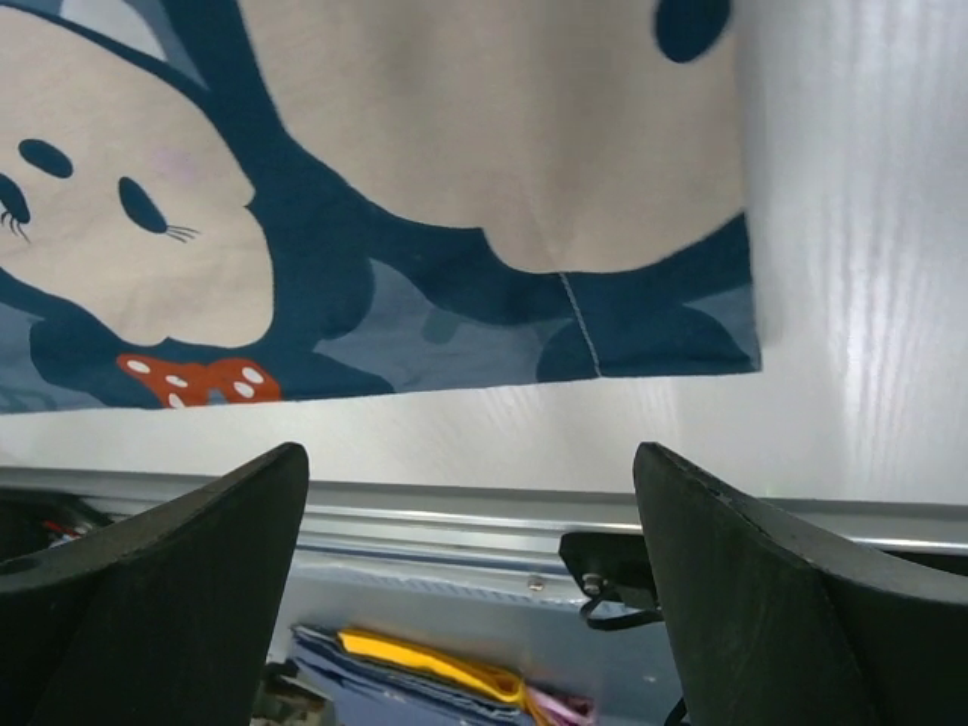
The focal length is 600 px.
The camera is 0.13 m above the tabletop.
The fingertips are 0.05 m off the tabletop.
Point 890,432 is 0.00 m above the tabletop.
